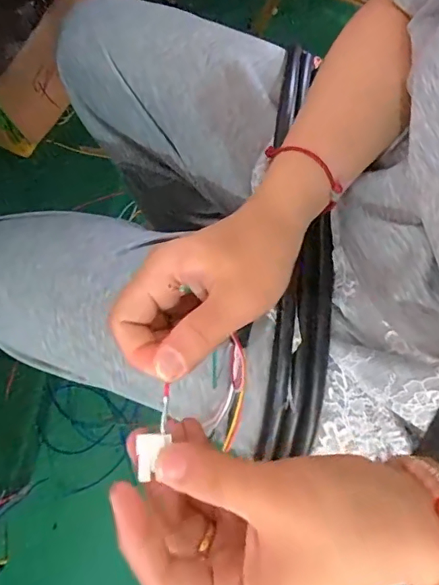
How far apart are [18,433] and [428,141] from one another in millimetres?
839

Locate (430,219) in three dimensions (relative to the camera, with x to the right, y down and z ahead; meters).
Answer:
(0.113, -0.042, 0.253)

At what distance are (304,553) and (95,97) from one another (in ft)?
1.394

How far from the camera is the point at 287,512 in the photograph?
8.22 inches

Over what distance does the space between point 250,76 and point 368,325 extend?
0.784 ft

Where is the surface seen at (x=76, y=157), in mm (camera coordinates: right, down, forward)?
(-320, -305, 976)

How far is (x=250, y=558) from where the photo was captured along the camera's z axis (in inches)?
8.70

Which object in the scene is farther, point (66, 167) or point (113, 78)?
point (66, 167)

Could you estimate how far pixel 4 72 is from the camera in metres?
0.732

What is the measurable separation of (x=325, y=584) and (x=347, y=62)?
0.281 m

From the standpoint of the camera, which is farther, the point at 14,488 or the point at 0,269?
the point at 14,488

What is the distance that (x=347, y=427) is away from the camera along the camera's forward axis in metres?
0.385

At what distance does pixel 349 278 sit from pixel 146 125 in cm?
26.0

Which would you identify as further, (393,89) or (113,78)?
(113,78)

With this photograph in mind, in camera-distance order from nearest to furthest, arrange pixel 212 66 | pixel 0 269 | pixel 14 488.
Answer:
pixel 0 269 < pixel 212 66 < pixel 14 488

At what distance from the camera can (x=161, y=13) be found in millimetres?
429

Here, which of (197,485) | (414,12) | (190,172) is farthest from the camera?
(190,172)

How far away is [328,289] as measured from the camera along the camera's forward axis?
1.202ft

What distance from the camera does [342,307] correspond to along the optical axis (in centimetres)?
36.7

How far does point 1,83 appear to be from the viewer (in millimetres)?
735

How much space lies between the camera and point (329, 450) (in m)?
0.394

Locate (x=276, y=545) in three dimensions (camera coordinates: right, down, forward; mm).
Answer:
(21, 96, 208)

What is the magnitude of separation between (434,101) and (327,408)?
0.788 feet
